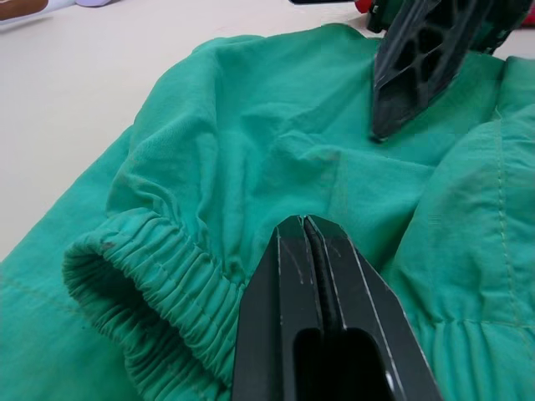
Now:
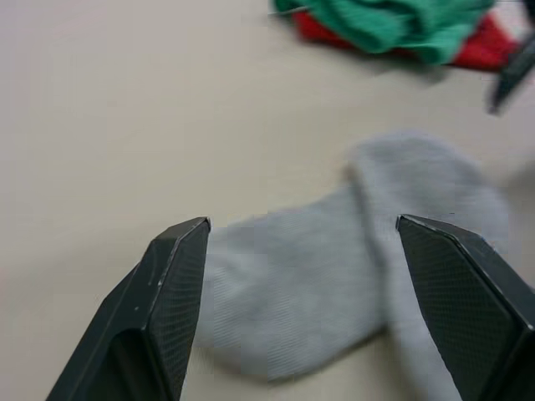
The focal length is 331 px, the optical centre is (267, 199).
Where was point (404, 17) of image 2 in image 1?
out of view
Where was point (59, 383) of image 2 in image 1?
on the gripper
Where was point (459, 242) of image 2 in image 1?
on the gripper
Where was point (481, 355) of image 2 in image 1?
on the gripper
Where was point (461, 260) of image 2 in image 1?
on the gripper
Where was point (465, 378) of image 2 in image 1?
on the gripper
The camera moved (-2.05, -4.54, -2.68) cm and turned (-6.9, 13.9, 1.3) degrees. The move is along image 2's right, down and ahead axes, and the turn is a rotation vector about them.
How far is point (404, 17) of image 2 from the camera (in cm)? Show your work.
In image 1: out of view, so can't triangulate
Estimated depth ≈ 31.2 cm
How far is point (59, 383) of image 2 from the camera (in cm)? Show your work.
In image 1: it moves with the camera, so can't triangulate
Estimated depth ≈ 5.2 cm
